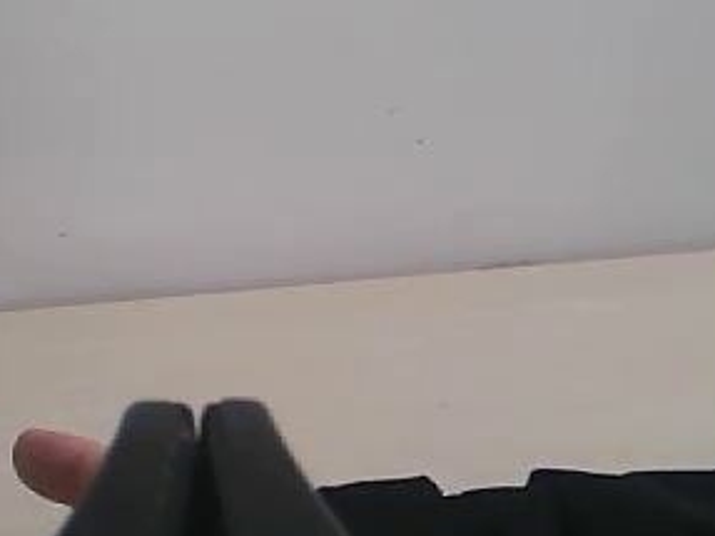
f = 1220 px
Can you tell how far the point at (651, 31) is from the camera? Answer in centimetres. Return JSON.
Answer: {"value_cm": 67.9}
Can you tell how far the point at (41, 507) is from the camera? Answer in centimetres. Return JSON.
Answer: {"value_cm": 53.0}
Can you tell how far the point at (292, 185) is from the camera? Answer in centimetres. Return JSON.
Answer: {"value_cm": 69.8}
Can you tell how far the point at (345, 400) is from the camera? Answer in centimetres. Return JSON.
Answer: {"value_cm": 60.1}
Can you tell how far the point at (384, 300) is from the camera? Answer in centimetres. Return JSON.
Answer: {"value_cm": 69.5}
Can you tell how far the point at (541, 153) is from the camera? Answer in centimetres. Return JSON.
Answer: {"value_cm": 70.6}
